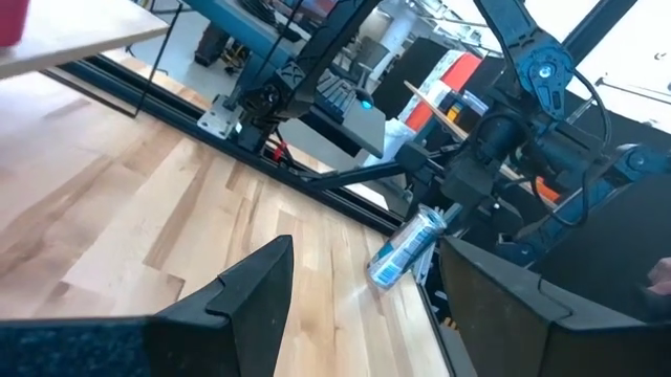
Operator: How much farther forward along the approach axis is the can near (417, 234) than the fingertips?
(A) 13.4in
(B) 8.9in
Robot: (A)
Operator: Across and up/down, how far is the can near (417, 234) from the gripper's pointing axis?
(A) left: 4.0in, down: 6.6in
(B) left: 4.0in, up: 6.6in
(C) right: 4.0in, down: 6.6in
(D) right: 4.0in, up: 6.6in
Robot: (C)
